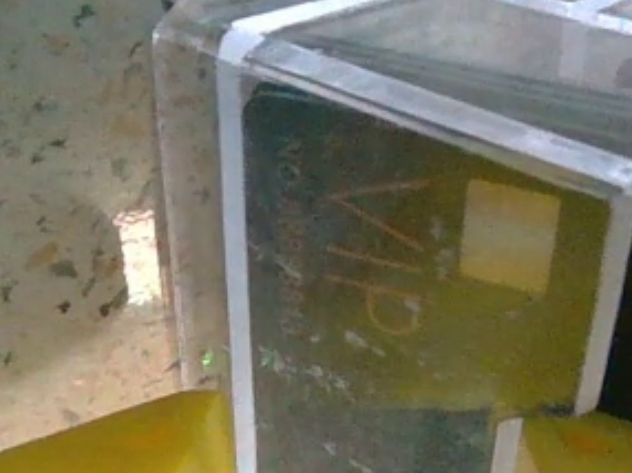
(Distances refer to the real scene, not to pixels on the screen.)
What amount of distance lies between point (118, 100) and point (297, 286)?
1.07 inches

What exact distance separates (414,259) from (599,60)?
2.6cm

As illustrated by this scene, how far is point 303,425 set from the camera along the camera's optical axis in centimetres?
10.4

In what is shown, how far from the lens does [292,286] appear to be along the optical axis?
0.310 feet

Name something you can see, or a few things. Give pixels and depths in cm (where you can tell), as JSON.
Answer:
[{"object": "grey card", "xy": [370, 275], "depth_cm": 8.8}, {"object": "clear box", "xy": [591, 9]}]

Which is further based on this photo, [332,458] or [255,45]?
[332,458]

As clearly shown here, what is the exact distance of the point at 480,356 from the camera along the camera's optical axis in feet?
0.282

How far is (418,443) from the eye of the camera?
0.094m

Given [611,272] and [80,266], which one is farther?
[80,266]

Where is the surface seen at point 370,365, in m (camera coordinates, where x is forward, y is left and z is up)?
(0.094, -0.006, -0.013)

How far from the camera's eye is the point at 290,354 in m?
0.100

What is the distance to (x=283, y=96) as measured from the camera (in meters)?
0.080

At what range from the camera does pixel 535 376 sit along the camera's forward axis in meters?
0.083

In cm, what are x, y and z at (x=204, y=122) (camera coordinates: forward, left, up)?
(9.4, 1.2, 1.3)

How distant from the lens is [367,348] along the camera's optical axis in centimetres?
9.3

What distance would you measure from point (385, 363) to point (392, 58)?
0.032 metres

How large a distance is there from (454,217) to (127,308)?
42 mm
